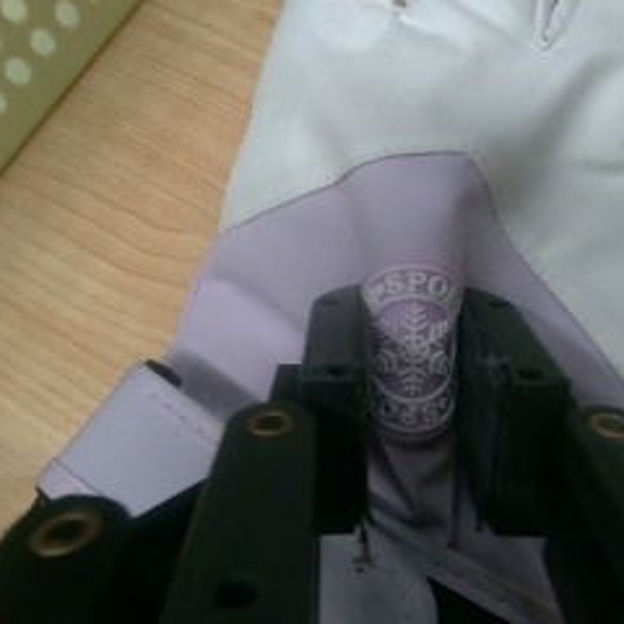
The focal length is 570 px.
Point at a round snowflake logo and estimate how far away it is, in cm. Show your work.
Location: (412, 292)
Endpoints: (412, 266), (412, 438)
Apparent size = 438 − 266 = 172 px
Real size ≈ 2.7 cm
Distance = focal length × real size ÷ apparent size = 570 × 2.7 ÷ 172 = 8.9 cm
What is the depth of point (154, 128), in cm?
21.5
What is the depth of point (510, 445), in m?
0.074
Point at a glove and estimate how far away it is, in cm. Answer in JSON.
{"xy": [513, 149], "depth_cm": 9.0}
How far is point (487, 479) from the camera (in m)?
0.077
